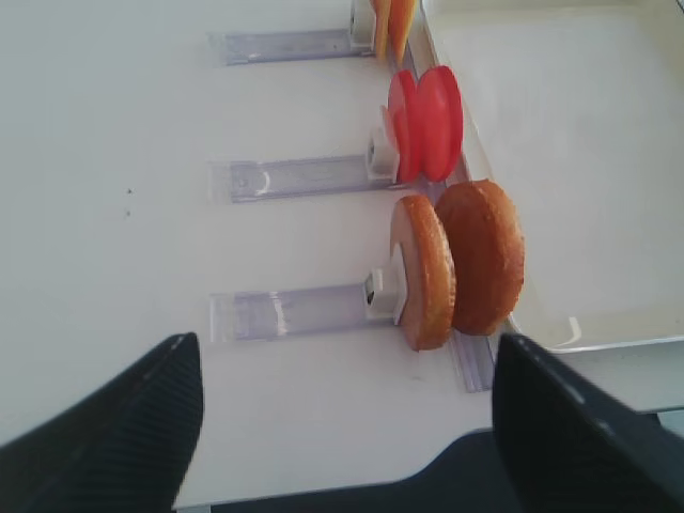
Ranking the spot at 529,373 and the spot at 419,63 by depth, the farther comes out as the spot at 419,63.
The estimated depth of the spot at 524,420 from the camera is 10.1 centimeters.
Relative to the camera, the spot at 269,450 sits at a depth of 32.4 centimeters.
Measured from the camera, the spot at 290,298 is 37.1 centimeters away.
The spot at 656,490 has a depth from the camera of 6.2 centimeters.
The camera is separated from the spot at 611,241 by 40.6 centimeters.
